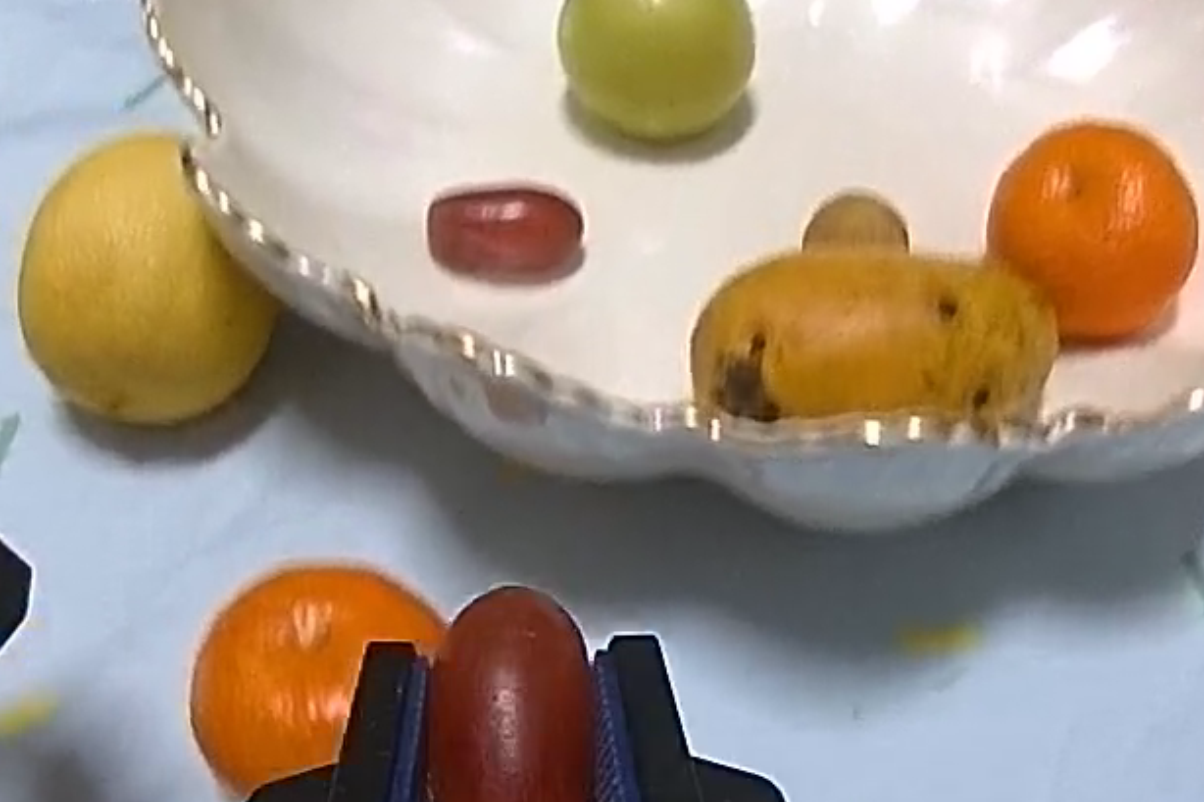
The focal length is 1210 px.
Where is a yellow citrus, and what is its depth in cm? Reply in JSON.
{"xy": [138, 285], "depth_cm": 22.0}
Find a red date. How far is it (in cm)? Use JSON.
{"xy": [510, 736], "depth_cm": 11.2}
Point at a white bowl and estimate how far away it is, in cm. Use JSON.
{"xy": [1177, 422], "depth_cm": 16.3}
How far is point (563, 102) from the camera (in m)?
0.30
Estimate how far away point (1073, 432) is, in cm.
16.6
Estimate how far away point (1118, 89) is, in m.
0.29
